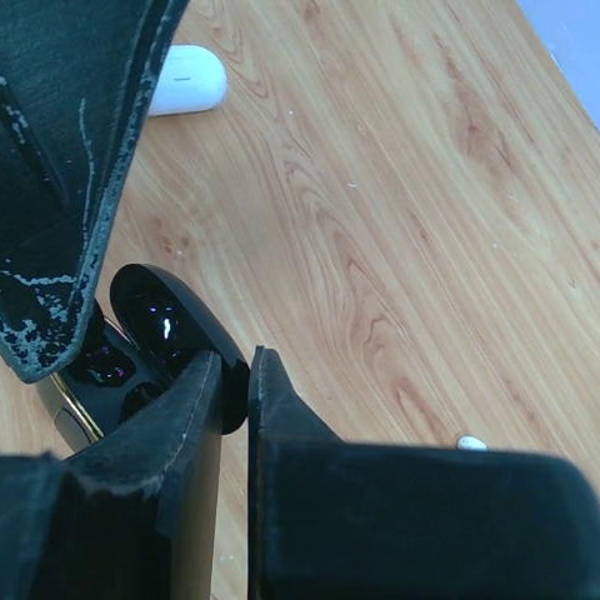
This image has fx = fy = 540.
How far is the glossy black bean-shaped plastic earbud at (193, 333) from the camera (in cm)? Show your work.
True size ≈ 1.9 cm
Edges: (163, 364), (213, 314)
Size in the image = sqrt((213 - 163)^2 + (364 - 314)^2) = 71 px
Distance from the camera = focal length * true size / size in the image = 540 * 1.9 / 71 = 14.5 cm
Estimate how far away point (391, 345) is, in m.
0.341
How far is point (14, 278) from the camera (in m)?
0.097
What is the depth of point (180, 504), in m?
0.062
